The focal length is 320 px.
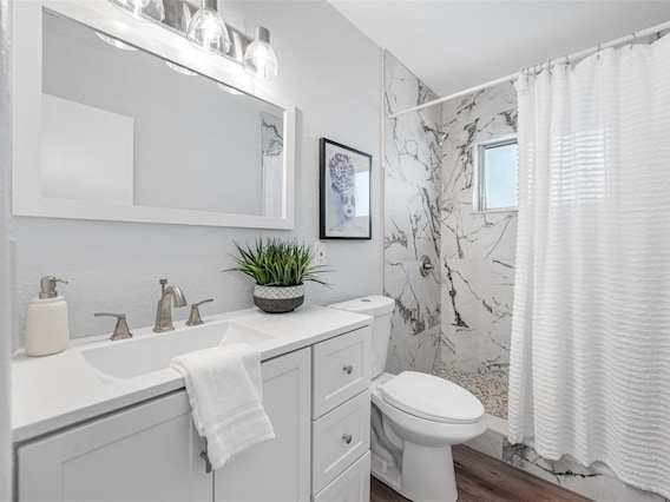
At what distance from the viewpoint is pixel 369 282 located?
1.96 meters

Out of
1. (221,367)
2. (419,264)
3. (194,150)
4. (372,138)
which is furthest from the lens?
(419,264)

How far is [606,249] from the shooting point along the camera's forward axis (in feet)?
4.43

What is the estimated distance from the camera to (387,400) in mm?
1484

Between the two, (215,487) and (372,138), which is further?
(372,138)

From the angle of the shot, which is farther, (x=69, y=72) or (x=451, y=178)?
(x=451, y=178)

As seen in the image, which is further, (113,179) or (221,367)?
(113,179)

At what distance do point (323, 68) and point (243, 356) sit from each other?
1.50 m

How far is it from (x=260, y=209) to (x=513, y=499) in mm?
1781

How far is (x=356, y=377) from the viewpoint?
121cm

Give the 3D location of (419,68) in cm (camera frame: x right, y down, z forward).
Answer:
(61, -132, 229)

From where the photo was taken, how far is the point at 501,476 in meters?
1.60

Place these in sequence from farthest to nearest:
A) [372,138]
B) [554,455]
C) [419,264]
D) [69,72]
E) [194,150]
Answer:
[419,264], [372,138], [554,455], [194,150], [69,72]

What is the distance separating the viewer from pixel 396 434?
153 cm

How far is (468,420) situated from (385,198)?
1327 millimetres

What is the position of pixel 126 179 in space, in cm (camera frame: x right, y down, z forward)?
(-67, -23, 106)

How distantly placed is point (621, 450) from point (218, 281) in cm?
183

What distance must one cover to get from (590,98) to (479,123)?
43.0 inches

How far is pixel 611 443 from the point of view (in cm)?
136

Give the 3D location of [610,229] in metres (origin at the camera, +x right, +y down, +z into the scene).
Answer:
(1.21, -0.10, 1.34)

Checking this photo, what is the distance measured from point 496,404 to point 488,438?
1.25ft

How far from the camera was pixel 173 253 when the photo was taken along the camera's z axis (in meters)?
1.16

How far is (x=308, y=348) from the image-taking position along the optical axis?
101 centimetres
